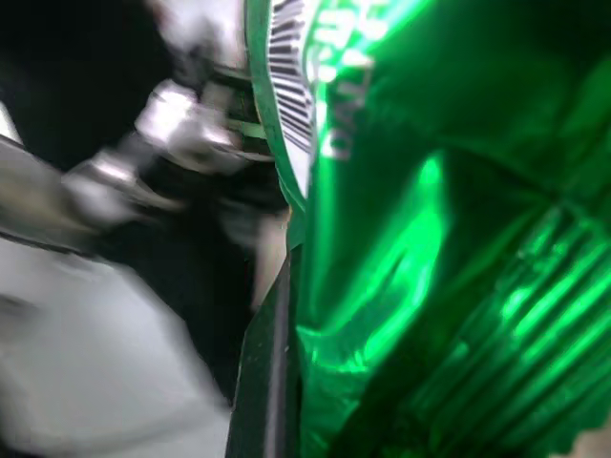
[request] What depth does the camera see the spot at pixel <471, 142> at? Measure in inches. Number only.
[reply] 2.6
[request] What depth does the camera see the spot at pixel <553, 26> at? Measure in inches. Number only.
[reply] 2.5
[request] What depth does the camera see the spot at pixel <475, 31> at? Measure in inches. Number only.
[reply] 2.6
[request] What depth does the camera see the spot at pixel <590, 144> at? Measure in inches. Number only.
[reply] 2.5
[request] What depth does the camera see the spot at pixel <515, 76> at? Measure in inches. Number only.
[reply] 2.6
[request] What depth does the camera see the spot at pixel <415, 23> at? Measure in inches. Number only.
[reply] 2.7
